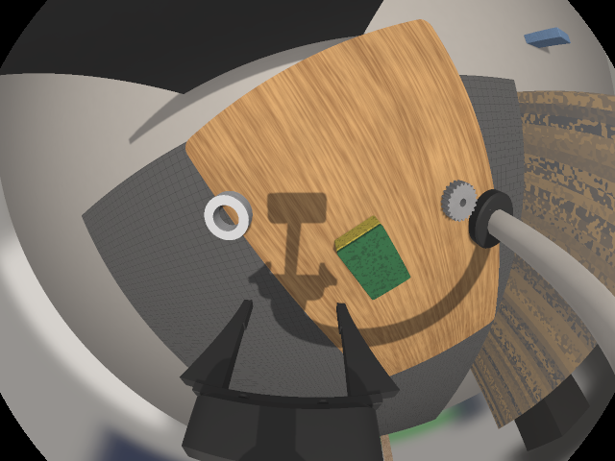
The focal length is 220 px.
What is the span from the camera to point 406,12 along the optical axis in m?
0.530

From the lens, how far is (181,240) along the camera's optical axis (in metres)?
0.267

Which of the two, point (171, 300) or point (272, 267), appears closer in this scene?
point (272, 267)

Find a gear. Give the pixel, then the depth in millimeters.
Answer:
[455,197], 222 millimeters

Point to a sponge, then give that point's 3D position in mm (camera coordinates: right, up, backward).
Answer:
[372,257], at (74, -31, -237)

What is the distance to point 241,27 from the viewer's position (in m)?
0.395

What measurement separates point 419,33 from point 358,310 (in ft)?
1.303

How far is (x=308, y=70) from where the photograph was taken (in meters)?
0.184

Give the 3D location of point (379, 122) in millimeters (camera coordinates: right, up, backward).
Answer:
(78, 118, -207)

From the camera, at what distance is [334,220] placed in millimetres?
254

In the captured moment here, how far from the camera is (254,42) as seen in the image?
51.2 cm

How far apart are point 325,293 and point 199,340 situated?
0.929ft

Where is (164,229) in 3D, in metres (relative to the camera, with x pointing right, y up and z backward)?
(-0.201, 0.002, -0.260)

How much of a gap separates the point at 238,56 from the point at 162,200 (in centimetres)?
67.9

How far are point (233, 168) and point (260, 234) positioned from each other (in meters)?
0.087

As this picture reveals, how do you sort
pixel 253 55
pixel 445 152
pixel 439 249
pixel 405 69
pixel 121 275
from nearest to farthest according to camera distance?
pixel 405 69
pixel 445 152
pixel 439 249
pixel 121 275
pixel 253 55

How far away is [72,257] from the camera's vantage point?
1078 millimetres

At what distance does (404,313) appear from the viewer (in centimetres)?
32.2

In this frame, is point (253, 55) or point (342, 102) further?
point (253, 55)
